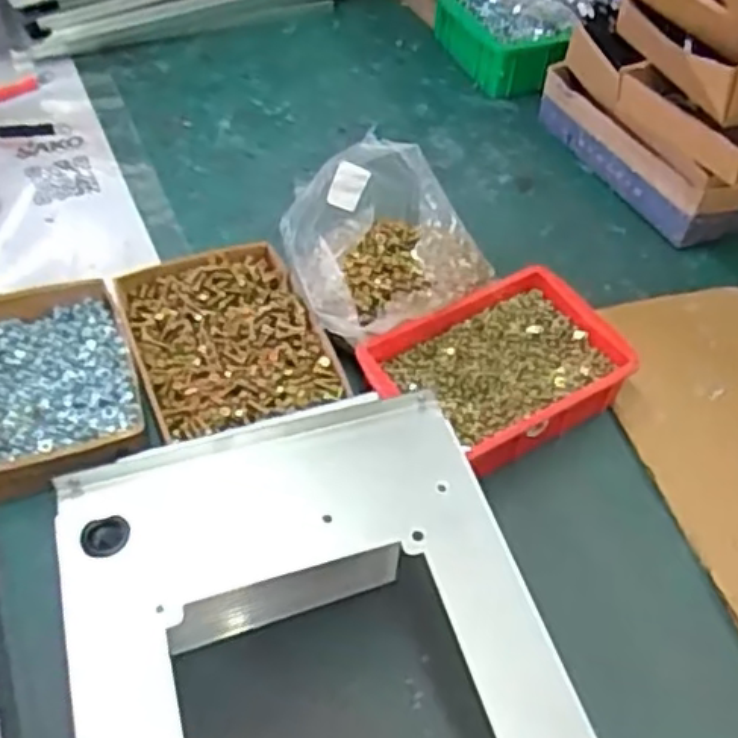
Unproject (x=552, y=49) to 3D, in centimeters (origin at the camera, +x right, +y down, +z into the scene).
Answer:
(21.1, -36.7, 95.7)

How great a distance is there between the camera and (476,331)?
0.725 m

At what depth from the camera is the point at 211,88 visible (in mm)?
1009

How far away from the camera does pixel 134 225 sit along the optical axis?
856 millimetres

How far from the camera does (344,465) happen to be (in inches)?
20.02

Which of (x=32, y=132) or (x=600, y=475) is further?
(x=32, y=132)

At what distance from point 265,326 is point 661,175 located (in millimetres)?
428

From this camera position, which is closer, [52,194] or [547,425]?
[547,425]

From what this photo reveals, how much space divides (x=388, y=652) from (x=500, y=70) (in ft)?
2.228

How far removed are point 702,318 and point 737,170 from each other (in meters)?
0.142

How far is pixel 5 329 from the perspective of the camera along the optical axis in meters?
0.729

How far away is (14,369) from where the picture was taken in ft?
2.337

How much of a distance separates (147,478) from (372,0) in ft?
2.776

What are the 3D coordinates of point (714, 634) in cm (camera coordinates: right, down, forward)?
(24.5, 18.5, 61.3)

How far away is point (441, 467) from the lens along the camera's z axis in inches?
19.97

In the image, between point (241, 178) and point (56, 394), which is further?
point (241, 178)

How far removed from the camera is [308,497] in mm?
494

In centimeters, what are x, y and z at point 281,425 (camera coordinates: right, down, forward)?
(-5.2, 3.2, 51.8)

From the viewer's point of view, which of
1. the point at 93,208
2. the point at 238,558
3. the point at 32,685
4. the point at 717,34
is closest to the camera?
the point at 238,558

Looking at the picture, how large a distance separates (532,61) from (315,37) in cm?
29.1

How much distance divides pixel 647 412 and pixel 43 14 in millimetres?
814

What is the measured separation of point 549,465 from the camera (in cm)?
69.0

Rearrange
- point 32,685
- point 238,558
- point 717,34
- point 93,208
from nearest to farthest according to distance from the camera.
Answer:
point 238,558, point 32,685, point 717,34, point 93,208
